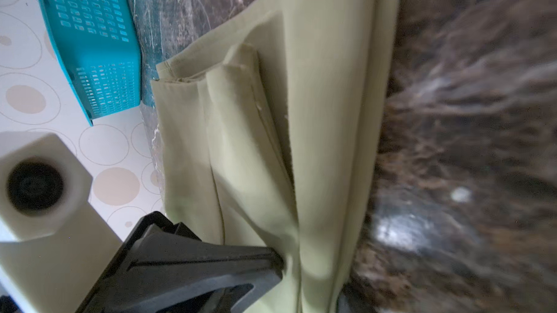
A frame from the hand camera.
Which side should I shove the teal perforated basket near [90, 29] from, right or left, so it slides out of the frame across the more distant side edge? left
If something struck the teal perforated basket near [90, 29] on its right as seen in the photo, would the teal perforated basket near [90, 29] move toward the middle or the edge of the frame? the edge
